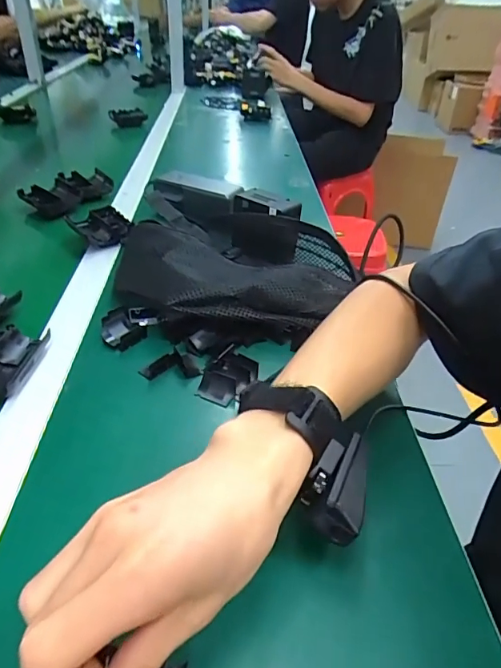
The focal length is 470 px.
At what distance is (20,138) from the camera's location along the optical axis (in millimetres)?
1159

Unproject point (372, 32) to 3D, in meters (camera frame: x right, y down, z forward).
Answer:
(0.455, -1.124, 1.758)

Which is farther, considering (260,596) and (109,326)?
(109,326)

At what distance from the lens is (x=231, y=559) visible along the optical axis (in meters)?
0.213

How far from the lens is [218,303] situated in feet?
1.468

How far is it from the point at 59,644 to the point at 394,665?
0.594ft

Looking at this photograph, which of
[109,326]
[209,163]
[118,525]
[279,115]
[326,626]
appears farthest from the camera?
[279,115]

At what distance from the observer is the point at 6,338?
430mm

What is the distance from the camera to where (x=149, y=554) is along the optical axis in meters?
0.187

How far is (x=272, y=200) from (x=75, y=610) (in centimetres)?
49.3

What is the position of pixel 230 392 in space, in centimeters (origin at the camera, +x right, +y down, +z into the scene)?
(-1.7, 4.9, 40.2)

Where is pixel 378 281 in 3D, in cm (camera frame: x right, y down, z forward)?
(10.0, -4.1, 36.6)

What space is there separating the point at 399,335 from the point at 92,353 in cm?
27.5

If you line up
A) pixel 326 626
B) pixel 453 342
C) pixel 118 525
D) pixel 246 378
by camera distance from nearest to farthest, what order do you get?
pixel 118 525 → pixel 326 626 → pixel 453 342 → pixel 246 378

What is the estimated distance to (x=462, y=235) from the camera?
2.660 m

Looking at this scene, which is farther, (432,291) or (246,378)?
(246,378)

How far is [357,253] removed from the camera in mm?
1249

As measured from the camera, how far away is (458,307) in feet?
1.012

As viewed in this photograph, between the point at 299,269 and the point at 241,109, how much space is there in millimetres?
855

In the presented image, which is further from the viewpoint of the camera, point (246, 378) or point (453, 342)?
point (246, 378)

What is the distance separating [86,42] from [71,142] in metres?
0.719

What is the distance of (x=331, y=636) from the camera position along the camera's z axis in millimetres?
260

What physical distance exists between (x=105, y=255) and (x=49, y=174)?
122.5 centimetres
